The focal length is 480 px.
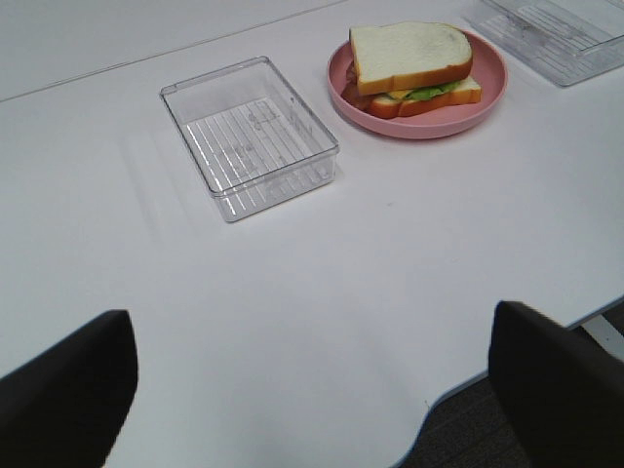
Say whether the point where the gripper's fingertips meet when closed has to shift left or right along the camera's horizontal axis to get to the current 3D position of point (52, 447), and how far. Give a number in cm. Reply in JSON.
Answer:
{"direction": "left", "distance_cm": 4.4}

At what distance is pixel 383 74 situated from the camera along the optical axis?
0.526 m

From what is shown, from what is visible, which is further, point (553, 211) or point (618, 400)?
point (553, 211)

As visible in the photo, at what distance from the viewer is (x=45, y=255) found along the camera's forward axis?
17.98 inches

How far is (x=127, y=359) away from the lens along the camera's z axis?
0.376 ft

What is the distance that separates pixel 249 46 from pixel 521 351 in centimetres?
64.6

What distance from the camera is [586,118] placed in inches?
21.41

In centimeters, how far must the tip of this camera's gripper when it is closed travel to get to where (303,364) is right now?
26.7

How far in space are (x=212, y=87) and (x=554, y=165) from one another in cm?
38.4

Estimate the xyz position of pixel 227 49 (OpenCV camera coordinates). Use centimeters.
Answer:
(-11.6, -22.9, 67.8)

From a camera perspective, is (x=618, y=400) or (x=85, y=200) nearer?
(x=618, y=400)

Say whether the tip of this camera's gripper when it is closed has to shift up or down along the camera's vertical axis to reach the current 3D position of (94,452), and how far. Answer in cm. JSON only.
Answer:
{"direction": "down", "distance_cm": 1.7}

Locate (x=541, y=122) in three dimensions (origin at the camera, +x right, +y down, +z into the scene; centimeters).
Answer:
(25.9, -10.1, 54.3)

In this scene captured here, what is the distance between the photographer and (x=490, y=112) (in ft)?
1.832

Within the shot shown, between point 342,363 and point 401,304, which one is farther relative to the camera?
point 401,304

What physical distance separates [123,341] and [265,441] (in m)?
0.261

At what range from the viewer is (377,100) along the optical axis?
54.8 cm

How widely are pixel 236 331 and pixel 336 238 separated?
12.6 centimetres

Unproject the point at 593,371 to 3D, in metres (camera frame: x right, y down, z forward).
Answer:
(0.049, 0.028, 0.084)

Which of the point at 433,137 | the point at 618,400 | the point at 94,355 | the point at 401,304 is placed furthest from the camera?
the point at 433,137

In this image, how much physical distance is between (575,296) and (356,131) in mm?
277

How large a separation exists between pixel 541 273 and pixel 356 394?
19.3 cm

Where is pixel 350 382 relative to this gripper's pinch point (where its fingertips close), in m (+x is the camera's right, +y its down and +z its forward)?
(0.030, 0.096, 0.241)

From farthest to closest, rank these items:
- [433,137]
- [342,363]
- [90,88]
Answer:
[90,88] > [433,137] > [342,363]

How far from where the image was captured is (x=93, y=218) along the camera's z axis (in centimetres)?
48.4

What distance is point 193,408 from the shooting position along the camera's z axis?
356 millimetres

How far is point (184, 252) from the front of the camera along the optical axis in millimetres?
451
